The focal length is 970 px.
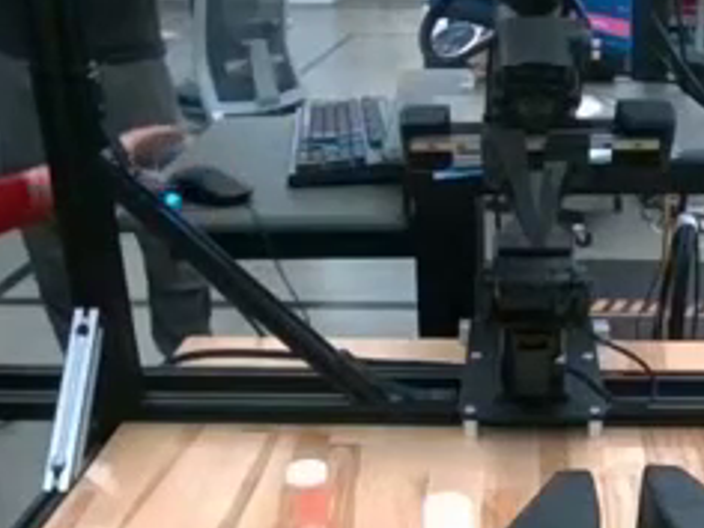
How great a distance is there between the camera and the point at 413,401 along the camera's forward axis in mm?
850

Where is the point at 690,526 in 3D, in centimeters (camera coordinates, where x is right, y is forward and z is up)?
(3.1, 8.3, -2.4)

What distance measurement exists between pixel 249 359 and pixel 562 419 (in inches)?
12.67

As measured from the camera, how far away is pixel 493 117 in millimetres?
655

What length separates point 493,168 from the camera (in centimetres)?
66.6

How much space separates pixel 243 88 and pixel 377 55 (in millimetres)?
1117

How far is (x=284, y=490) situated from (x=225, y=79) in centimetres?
248.8

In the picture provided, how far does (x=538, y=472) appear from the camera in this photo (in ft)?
2.48

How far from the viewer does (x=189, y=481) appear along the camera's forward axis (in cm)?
78.7

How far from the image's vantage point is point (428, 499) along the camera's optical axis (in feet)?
2.41

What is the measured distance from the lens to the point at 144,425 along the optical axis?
0.88 m

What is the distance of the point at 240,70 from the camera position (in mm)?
3178

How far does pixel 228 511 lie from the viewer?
740 millimetres

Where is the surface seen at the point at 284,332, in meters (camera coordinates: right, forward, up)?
(-0.053, 0.854, -0.061)

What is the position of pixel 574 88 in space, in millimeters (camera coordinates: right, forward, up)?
(146, 627, 114)

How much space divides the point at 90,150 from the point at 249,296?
0.542 ft

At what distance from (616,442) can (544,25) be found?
35.7 cm
